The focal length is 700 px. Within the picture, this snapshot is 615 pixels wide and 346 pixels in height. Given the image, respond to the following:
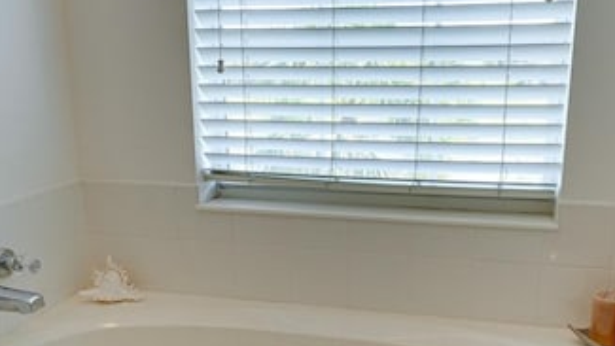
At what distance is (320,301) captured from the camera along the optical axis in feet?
6.16

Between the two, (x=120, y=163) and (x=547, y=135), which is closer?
(x=547, y=135)

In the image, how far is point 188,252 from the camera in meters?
1.96

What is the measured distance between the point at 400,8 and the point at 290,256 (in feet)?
2.28

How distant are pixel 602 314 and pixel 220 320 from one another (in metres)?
0.95

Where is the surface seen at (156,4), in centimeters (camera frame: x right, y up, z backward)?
(-39, 44, -186)

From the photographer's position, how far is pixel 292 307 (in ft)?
6.20

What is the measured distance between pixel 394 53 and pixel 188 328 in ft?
2.91

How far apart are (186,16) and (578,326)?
4.17 ft

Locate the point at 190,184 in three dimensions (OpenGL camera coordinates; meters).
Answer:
(-0.32, -0.03, -1.93)

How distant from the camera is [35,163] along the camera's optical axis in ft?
5.96

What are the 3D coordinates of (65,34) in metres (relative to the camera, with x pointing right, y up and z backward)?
(-0.66, 0.37, -1.94)

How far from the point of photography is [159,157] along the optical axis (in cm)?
195

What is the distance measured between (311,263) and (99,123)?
0.71m

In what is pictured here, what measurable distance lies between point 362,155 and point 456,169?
246 mm

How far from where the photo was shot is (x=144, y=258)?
201cm

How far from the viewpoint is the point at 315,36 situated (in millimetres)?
1798

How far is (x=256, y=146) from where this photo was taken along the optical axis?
1.91 meters

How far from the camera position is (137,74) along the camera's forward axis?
1.92m

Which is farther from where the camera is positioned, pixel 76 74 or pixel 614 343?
pixel 76 74

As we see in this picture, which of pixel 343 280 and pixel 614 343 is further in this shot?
pixel 343 280
